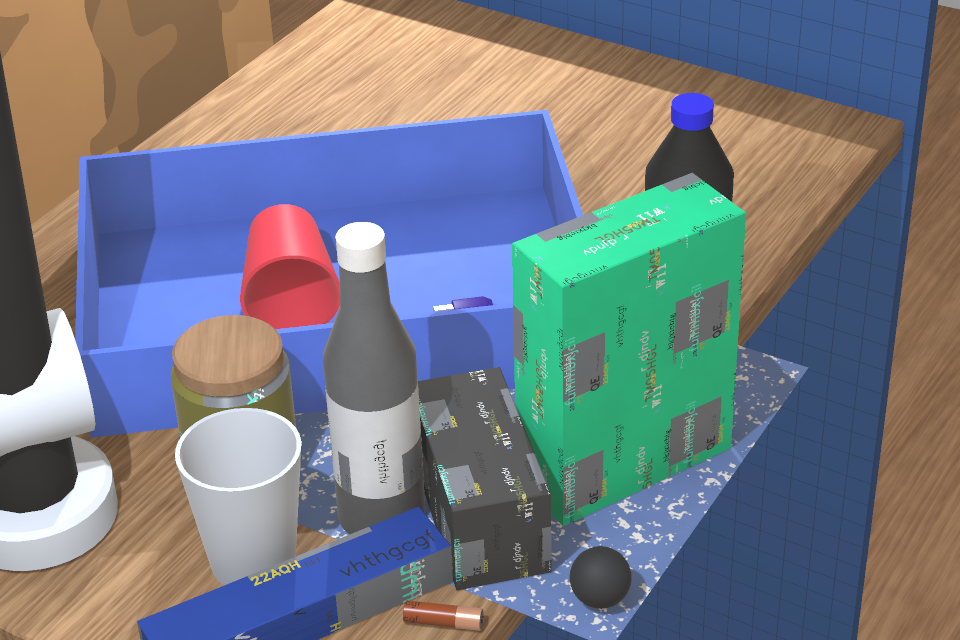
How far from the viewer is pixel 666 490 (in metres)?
1.364

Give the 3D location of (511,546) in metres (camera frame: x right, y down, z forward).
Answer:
(0.020, 0.146, 1.280)

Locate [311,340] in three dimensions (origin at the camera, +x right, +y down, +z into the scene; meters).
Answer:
(-0.119, 0.015, 1.401)

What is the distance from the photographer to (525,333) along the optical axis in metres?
1.282

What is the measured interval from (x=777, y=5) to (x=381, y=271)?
2.155ft

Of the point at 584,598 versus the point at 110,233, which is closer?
the point at 584,598

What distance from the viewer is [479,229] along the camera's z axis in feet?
5.295

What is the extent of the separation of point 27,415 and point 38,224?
0.419m

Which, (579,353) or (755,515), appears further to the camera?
(755,515)

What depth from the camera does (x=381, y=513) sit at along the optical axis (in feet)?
4.312

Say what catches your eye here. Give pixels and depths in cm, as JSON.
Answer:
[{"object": "bottle", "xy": [371, 390], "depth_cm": 125.0}, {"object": "battery", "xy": [443, 615], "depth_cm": 125.9}]

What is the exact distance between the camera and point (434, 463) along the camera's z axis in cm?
129.3

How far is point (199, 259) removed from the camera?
5.221 feet

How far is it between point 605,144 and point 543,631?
0.866 m

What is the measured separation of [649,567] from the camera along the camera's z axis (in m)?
1.305

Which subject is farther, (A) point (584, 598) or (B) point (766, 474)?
(B) point (766, 474)

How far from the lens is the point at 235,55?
207.4 centimetres

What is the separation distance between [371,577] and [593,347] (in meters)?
0.203
